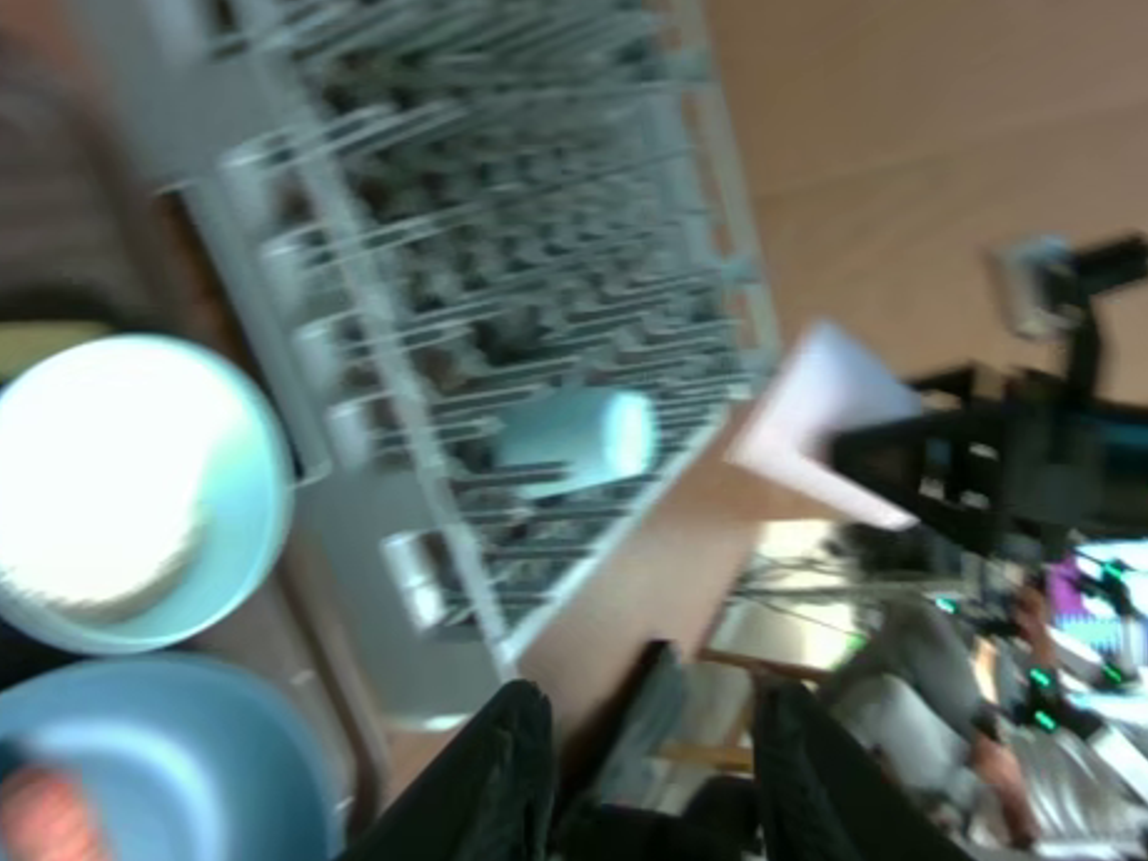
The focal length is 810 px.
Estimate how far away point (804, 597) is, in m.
3.051
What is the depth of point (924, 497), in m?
0.339
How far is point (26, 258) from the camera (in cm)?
32.4
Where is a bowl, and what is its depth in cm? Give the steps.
Location: (133, 420)
Edge pixels: (52, 358), (191, 635)
Span in pixels = sqrt((191 - 52)^2 + (635 - 358)^2) = 310 px
Physical span: about 11.8 cm
Depth = focal length * physical span / span in pixels = 810 * 11.8 / 310 = 30.8 cm
